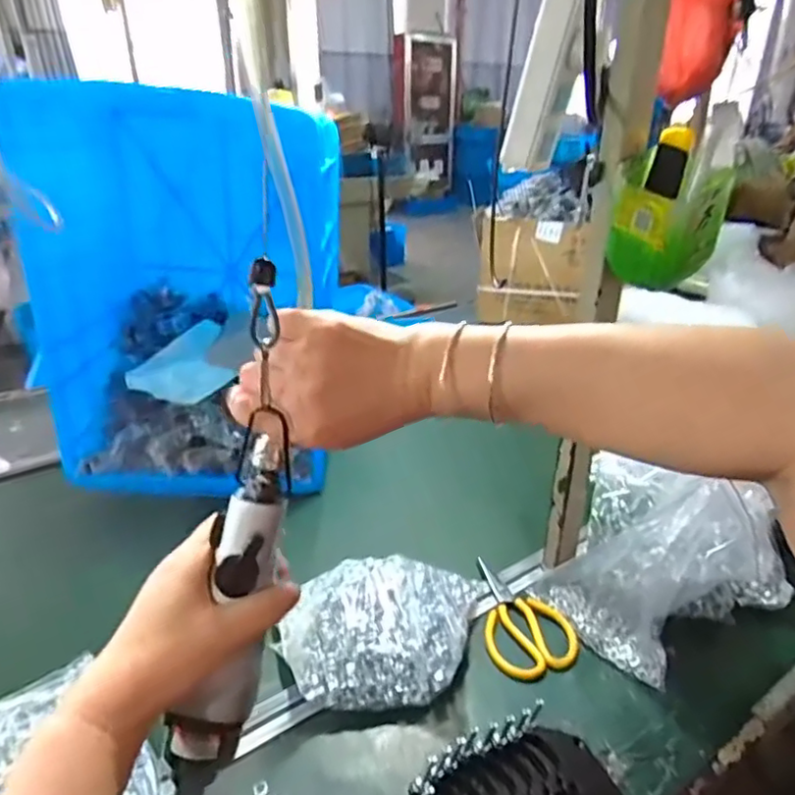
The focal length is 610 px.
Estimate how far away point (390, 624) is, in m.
0.641
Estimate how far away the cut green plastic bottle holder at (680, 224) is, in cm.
55.7
